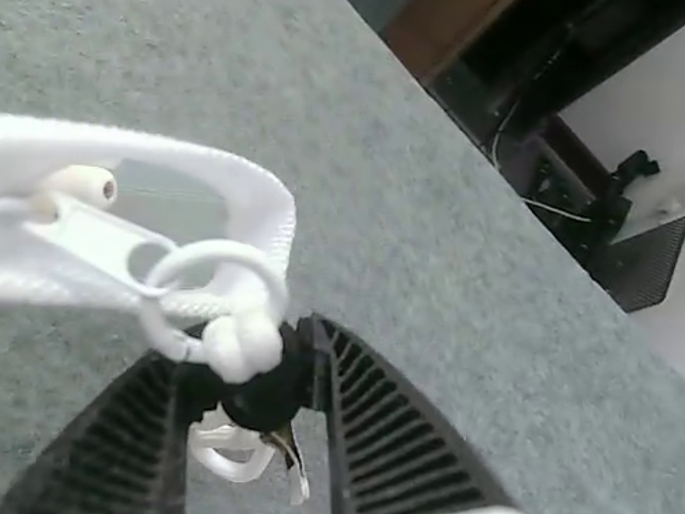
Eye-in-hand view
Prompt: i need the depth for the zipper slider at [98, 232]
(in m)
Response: 0.109 m

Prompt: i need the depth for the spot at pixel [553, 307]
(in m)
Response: 0.489 m

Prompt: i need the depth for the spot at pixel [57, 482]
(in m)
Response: 0.084 m

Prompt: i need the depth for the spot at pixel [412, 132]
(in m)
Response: 0.483 m

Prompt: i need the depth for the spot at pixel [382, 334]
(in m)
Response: 0.398 m

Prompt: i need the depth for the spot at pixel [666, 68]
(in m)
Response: 1.538 m

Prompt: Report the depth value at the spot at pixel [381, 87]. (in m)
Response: 0.484 m

